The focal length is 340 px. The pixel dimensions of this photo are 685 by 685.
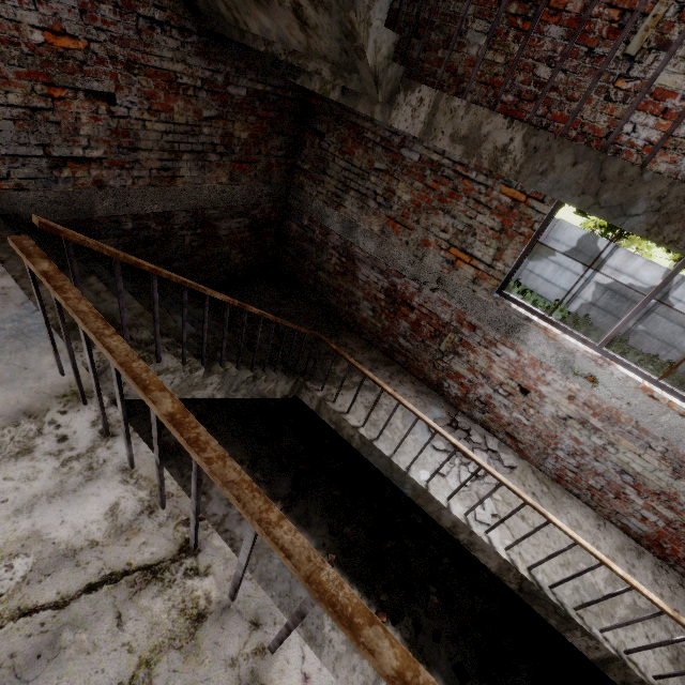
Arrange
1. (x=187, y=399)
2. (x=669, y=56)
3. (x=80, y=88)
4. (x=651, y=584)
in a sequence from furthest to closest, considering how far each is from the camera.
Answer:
1. (x=187, y=399)
2. (x=651, y=584)
3. (x=80, y=88)
4. (x=669, y=56)

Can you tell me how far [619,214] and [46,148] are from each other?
4681 mm

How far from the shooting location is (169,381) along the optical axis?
2654mm

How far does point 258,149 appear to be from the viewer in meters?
4.86

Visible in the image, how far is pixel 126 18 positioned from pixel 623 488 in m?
7.23

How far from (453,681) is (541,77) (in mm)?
6837

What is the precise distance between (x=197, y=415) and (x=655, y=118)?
682 centimetres

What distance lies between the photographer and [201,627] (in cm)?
132

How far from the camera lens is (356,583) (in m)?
4.71

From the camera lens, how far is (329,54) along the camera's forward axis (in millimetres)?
2627

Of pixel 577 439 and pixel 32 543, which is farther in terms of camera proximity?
pixel 577 439

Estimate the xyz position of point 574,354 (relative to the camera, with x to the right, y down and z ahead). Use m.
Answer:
(2.72, 0.14, 4.02)

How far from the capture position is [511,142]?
2.36 metres

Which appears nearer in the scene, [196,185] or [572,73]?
[572,73]

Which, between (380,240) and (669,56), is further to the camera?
(380,240)

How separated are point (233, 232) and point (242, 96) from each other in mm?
1817

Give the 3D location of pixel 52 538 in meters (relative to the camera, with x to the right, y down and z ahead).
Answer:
(-1.17, 0.79, 1.38)

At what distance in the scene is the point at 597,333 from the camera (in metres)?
17.1

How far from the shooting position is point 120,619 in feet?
4.16

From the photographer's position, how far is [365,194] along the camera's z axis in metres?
4.93

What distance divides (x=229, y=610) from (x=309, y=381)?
347 centimetres

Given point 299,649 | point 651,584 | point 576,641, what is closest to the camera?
point 299,649

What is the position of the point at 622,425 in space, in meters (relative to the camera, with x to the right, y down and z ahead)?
(3.25, 0.96, 3.98)
